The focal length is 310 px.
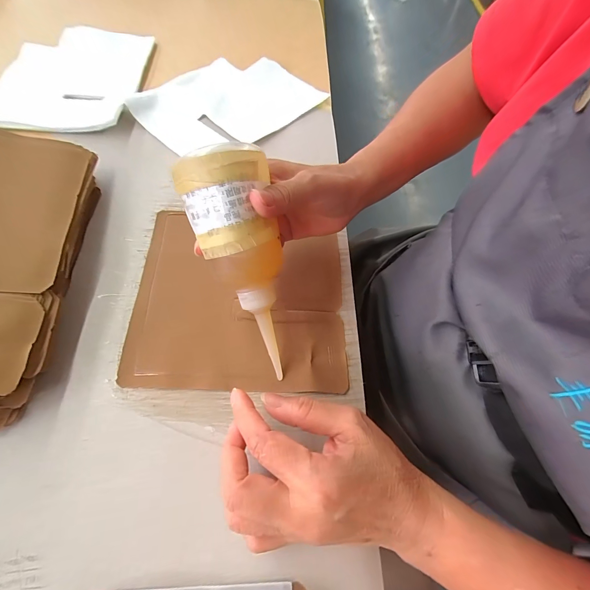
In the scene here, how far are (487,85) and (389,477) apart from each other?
0.33 m

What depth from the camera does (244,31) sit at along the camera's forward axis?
0.69 m

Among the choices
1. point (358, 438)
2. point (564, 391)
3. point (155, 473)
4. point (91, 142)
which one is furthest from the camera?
point (91, 142)

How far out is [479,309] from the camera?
20.9 centimetres

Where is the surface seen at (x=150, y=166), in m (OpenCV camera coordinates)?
(-0.176, -0.155, 0.373)

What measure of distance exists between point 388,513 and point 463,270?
164 mm

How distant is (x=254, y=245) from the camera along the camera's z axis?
8.36 inches

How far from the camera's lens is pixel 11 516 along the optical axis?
203 mm

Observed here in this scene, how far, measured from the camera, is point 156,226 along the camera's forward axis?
1.086ft

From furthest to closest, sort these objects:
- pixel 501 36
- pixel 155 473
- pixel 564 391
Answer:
pixel 501 36 > pixel 155 473 > pixel 564 391

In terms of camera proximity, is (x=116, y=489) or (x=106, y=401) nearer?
(x=116, y=489)

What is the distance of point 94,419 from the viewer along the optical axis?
9.33 inches

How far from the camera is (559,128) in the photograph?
184 millimetres

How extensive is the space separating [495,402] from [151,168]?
1.385 feet

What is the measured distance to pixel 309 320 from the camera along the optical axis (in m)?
0.29

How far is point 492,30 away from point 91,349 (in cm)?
42.9

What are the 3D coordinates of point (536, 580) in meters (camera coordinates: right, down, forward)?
(0.136, 0.161, 0.176)

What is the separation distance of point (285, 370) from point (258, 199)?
0.475 ft

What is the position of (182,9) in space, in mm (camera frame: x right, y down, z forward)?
(-229, -580, 634)

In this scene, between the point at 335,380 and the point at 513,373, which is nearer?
the point at 513,373

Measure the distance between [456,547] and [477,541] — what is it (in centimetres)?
1.3

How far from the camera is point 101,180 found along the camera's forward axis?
350 millimetres

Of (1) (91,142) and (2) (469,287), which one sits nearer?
(2) (469,287)
